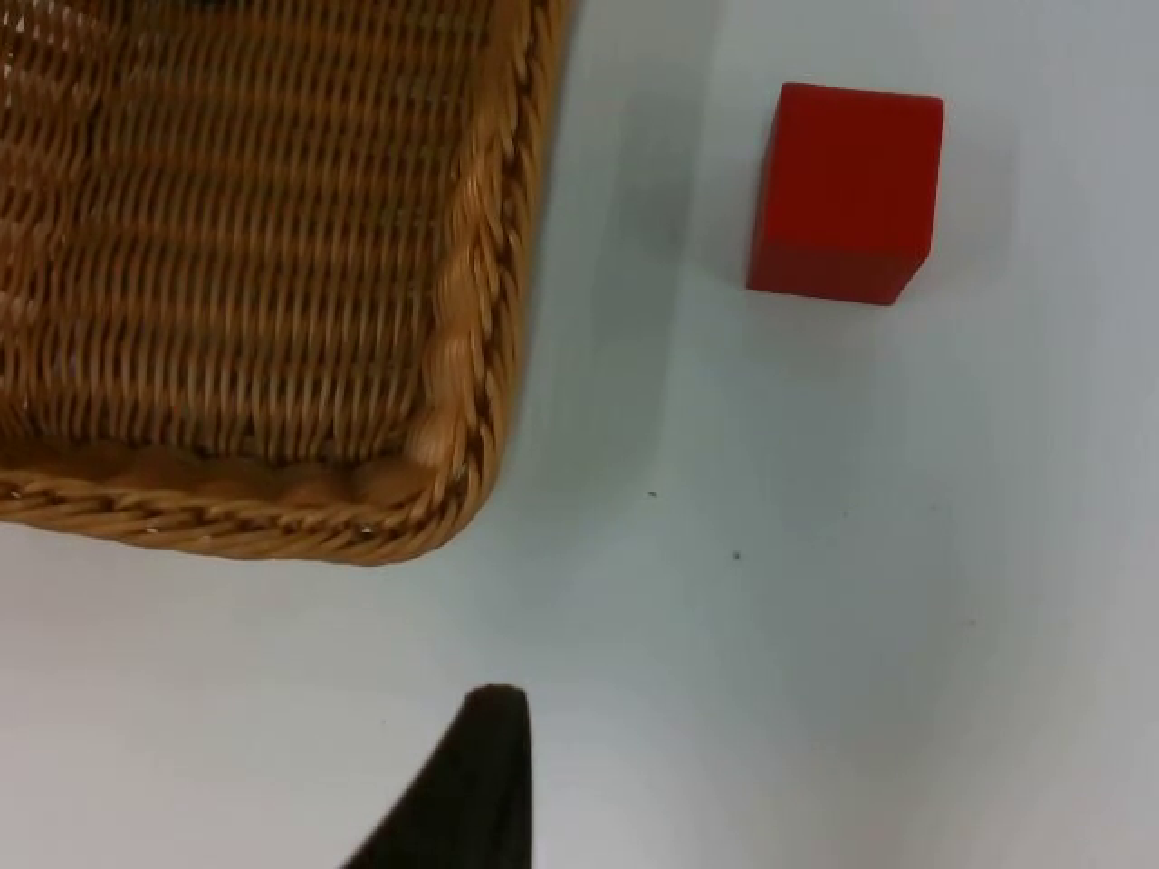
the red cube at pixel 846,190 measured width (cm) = 5.1
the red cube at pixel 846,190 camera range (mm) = 332
